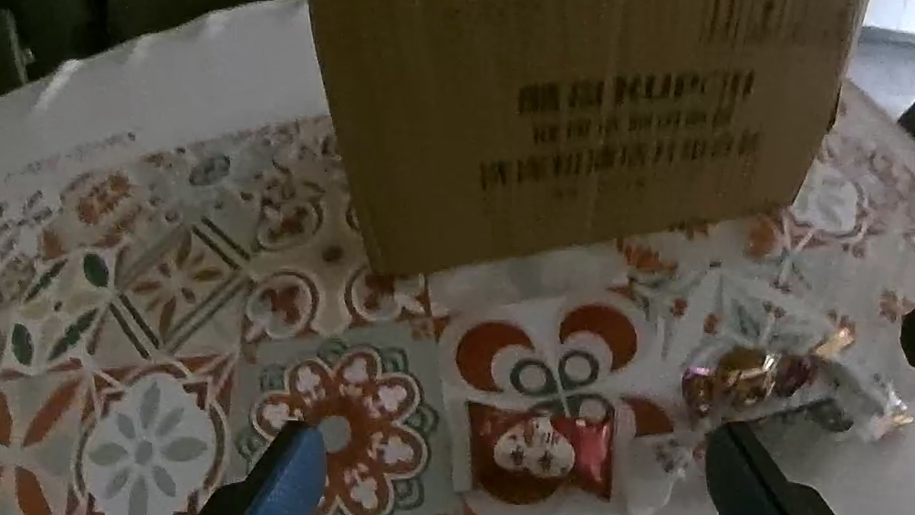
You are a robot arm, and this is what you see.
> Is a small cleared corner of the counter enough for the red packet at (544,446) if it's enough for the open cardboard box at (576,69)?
yes
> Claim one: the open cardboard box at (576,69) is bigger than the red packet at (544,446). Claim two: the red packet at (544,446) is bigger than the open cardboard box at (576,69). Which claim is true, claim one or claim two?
claim one
